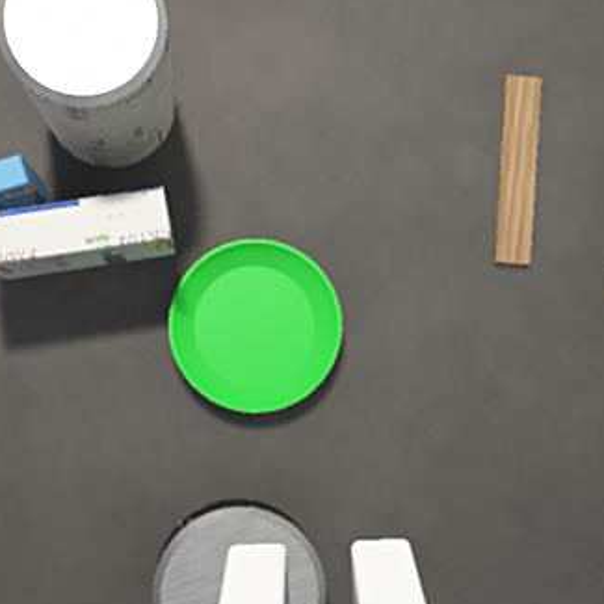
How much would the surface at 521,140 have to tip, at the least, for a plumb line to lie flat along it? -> 90 deg
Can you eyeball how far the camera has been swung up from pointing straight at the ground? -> 7 deg
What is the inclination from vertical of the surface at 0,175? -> 90 deg
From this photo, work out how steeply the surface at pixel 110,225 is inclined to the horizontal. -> 0 deg
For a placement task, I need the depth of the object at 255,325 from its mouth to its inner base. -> 0.012 meters
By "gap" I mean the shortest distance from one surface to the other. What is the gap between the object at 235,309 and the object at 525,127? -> 0.090 meters
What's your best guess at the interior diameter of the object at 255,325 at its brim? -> 0.085 meters
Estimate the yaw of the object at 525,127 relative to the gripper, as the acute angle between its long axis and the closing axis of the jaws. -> 84 deg
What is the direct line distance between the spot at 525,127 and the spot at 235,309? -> 0.184 meters
